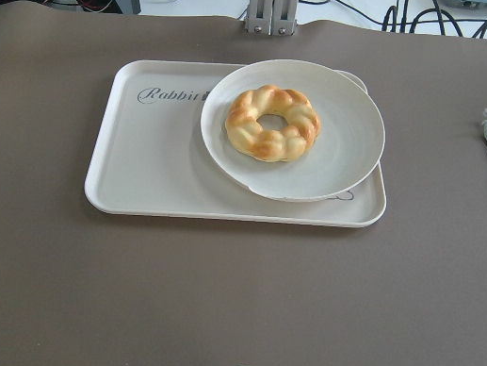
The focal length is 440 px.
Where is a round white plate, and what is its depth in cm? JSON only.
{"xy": [345, 153], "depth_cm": 49.3}
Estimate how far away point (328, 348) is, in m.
0.37
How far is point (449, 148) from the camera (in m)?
0.51
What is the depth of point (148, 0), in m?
0.82
